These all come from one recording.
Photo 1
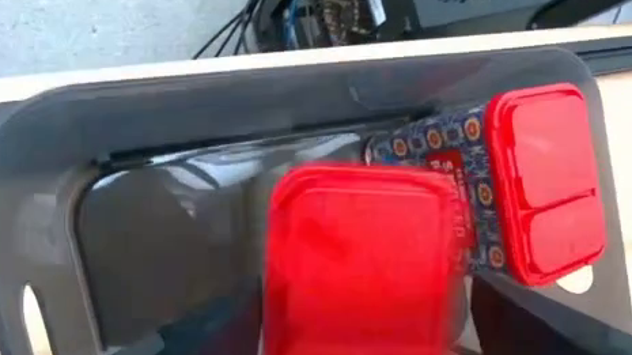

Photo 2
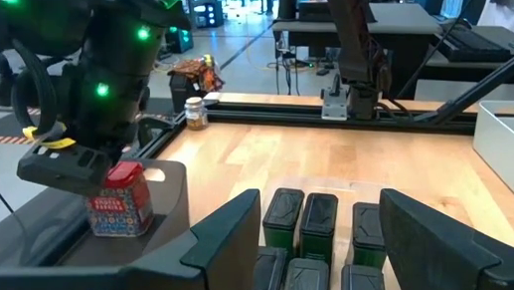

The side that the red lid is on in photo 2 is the left.
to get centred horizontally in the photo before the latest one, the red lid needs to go left.
